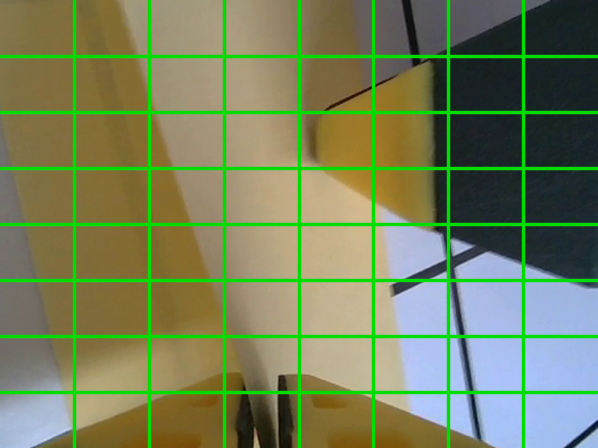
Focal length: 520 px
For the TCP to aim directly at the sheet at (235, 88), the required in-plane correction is 8 mm left and 40 mm up.
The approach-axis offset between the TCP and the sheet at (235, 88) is 68 mm.
